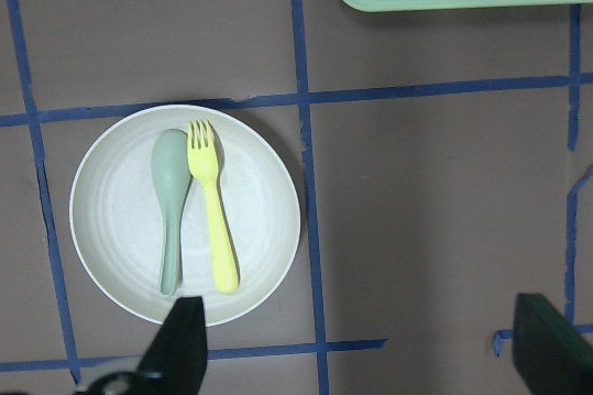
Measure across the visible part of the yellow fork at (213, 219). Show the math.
Actual size ≈ 15.4 cm
Edges: (196, 121), (226, 293)
Apparent size = √((226 - 196)² + (293 - 121)²) = 175 px
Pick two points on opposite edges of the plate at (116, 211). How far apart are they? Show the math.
Actual size ≈ 19.6 cm
Edges: (69, 209), (299, 219)
Apparent size = √((299 - 69)² + (219 - 209)²) = 230 px
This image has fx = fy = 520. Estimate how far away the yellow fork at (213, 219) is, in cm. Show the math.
Depth = focal length · actual size / apparent size = 520 · 15.4 / 175 = 45.8 cm
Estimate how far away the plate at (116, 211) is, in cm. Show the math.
Depth = focal length · actual size / apparent size = 520 · 19.6 / 230 = 44.3 cm
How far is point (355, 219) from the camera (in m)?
0.468
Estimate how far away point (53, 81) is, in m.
0.442
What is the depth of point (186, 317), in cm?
12.9
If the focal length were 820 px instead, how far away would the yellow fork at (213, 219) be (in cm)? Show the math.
Depth = focal length · actual size / apparent size = 820 · 15.4 / 175 = 72.2 cm
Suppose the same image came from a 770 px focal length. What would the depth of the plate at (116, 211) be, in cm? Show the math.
Depth = focal length · actual size / apparent size = 770 · 19.6 / 230 = 65.6 cm
